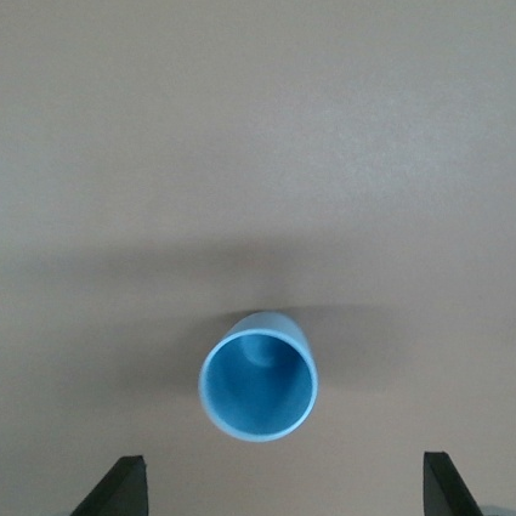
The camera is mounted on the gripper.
Prompt: How far do the arm's fingertips sit from the light-blue cup at (258, 374) (inches)? Reply in plain English.
Response: 10 inches from the fingertips.

